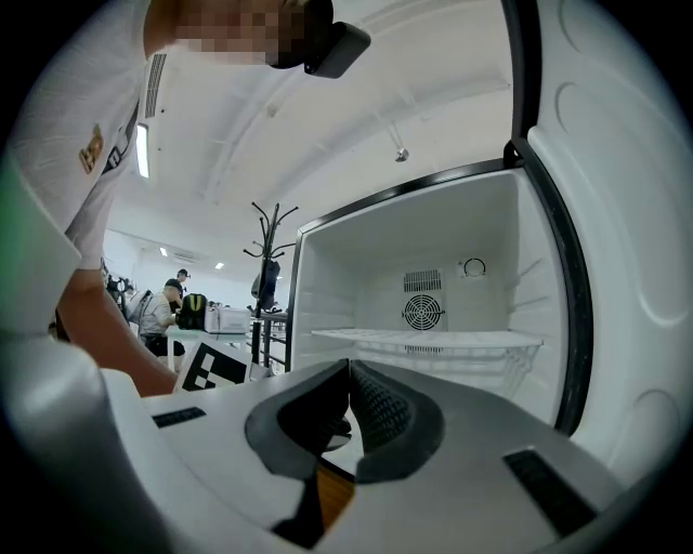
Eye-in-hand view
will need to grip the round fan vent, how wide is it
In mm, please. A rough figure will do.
82 mm.
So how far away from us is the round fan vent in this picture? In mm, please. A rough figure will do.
354 mm.
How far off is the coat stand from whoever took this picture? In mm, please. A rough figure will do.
966 mm.
